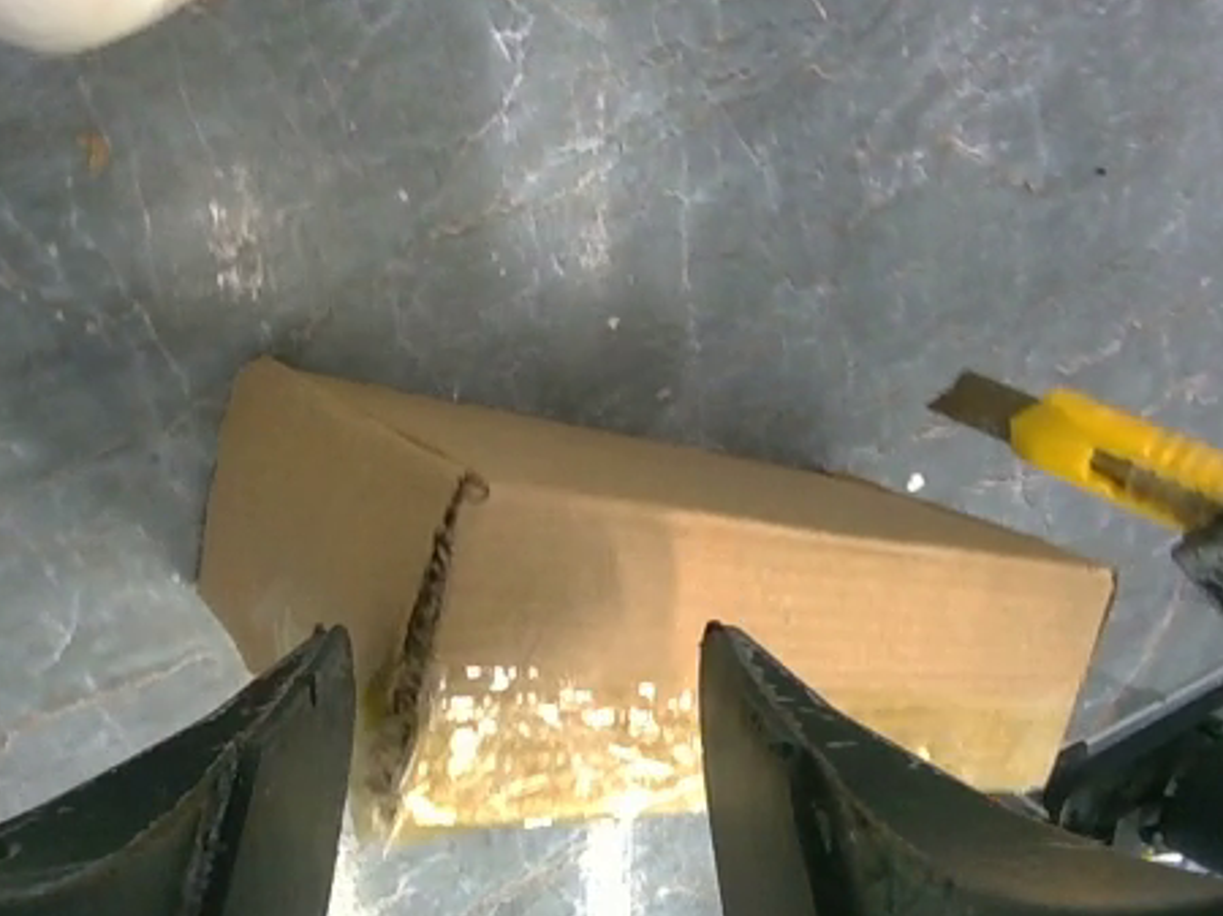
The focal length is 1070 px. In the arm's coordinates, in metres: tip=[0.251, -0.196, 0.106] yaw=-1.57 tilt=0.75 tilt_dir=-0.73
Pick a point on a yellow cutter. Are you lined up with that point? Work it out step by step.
Yellow cutter: at (1129, 460)
Going straight down, the gripper lands at: (512, 648)
Error right in the picture ≈ 0.144 m
Error up in the picture ≈ 0.006 m
Picture right, in the arm's axes = (cos(yaw), sin(yaw)) = (cos(-1.57), sin(-1.57)) = (0.001, -1.000)
Picture up, in the arm's axes = (-sin(yaw), cos(yaw)) = (1.000, 0.001)
Move = error right × picture right + error up × picture up = 0.144 × (0.001, -1.000) + 0.006 × (1.000, 0.001) = (0.006, -0.144) m
New position = tip + move = (0.251, -0.196) + (0.006, -0.144) = (0.257, -0.340) m
Length of the move = √(0.006² + (-0.144)²) = 0.144 m
Lined up (within 0.02 m)? 0.144 ≥ 0.02, so no
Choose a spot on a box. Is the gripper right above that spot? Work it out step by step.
Box: at (525, 574)
Going straight down, the gripper lands at: (512, 648)
Error right in the picture ≈ 0.003 m
Error up in the picture ≈ 0.010 m
Picture right, in the arm's axes = (cos(yaw), sin(yaw)) = (cos(-1.57), sin(-1.57)) = (0.001, -1.000)
Picture up, in the arm's axes = (-sin(yaw), cos(yaw)) = (1.000, 0.001)
Move = error right × picture right + error up × picture up = 0.003 × (0.001, -1.000) + 0.010 × (1.000, 0.001) = (0.010, -0.003) m
New position = tip + move = (0.251, -0.196) + (0.010, -0.003) = (0.261, -0.199) m
Length of the move = √(0.010² + (-0.003)²) = 0.010 m
Lined up (within 0.02 m)? 0.010 < 0.02, so yes
